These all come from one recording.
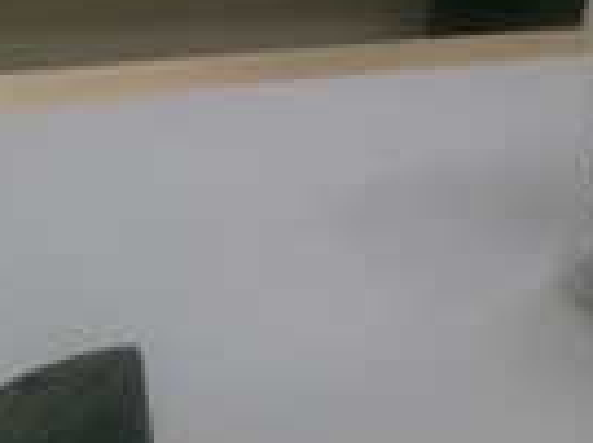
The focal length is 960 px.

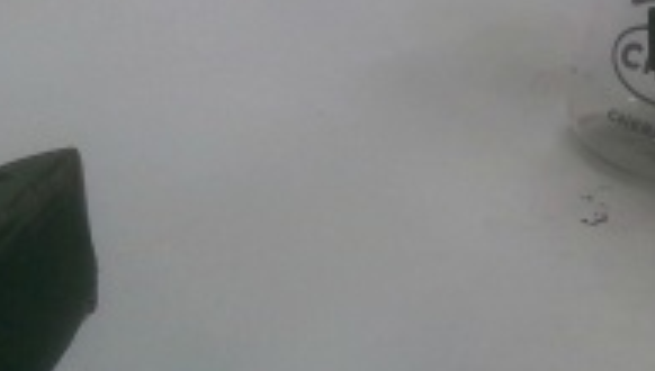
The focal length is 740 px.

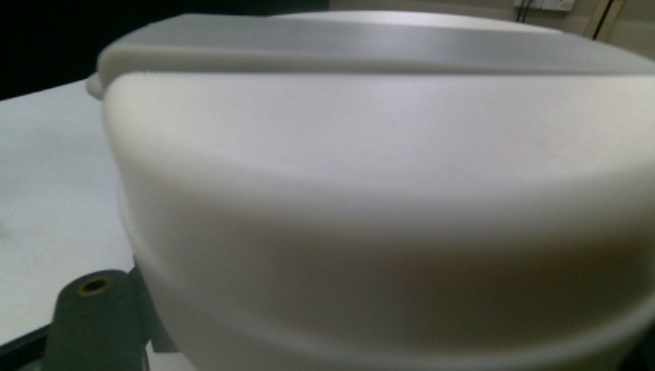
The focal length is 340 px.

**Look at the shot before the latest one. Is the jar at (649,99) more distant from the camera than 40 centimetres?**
Nope

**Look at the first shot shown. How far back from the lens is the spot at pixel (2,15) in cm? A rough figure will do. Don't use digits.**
One hundred fifty-four centimetres

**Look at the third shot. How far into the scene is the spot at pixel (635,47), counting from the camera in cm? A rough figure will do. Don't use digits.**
One hundred three centimetres

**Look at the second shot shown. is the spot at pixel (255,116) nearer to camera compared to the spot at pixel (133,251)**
Nope

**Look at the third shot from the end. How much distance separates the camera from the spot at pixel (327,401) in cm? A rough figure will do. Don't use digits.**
Twenty-five centimetres

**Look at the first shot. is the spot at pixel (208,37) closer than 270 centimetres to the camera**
Yep

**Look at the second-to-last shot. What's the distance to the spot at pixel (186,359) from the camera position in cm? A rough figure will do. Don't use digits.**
Nineteen centimetres

